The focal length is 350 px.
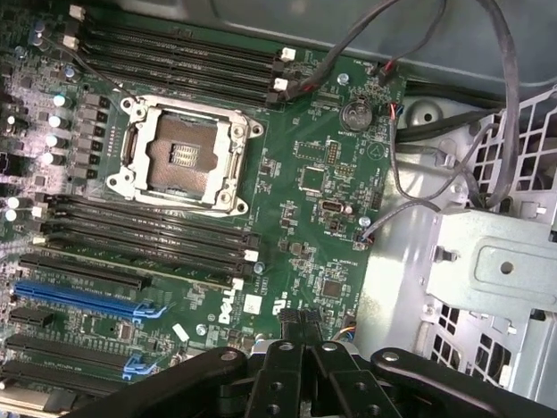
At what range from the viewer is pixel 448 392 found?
0.085 meters

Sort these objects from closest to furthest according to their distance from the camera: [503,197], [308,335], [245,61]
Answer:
[308,335], [503,197], [245,61]

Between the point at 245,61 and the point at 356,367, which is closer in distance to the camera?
the point at 356,367

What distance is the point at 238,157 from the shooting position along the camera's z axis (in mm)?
247

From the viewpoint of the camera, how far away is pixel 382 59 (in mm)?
243

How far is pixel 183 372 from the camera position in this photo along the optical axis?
9.1 centimetres

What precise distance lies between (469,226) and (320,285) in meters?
0.114

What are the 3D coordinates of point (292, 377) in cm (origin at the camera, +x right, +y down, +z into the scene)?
(0.3, 4.2, 8.7)

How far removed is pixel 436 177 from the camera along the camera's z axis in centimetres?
26.7

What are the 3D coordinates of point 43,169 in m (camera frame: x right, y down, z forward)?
(-0.171, -0.029, 0.254)

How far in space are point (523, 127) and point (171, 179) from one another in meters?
0.230

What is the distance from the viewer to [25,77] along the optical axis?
9.94 inches

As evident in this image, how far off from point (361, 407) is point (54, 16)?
308 mm

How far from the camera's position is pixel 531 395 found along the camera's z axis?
17.6 cm

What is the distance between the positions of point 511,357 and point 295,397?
0.159 meters

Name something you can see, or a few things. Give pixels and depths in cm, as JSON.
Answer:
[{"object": "metal drive cage", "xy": [494, 264], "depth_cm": 17.0}, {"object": "open processor socket", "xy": [184, 152], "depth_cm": 25.0}, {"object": "green motherboard", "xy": [307, 174], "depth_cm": 25.1}]

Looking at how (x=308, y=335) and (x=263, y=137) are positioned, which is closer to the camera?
(x=308, y=335)

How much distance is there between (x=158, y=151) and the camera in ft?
0.819
